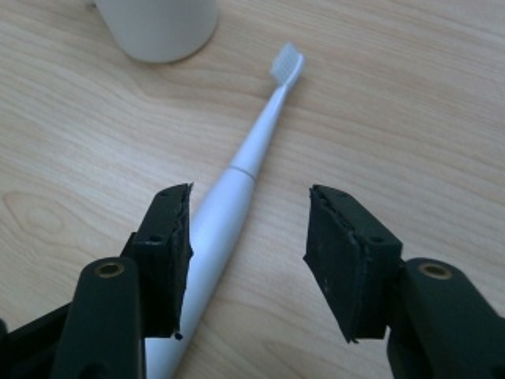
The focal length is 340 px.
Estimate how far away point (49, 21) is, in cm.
24.8
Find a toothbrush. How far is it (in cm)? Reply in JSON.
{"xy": [237, 190], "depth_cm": 16.8}
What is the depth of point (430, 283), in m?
0.063
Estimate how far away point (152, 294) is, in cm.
7.4
